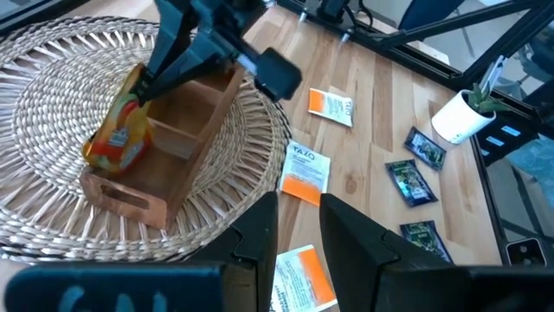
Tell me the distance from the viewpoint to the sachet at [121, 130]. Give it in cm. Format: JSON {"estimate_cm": 23.1}
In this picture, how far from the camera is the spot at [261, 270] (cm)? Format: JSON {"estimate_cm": 6.2}
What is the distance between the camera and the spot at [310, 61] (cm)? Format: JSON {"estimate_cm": 53.8}
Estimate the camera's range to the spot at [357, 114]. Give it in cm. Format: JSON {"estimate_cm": 49.0}
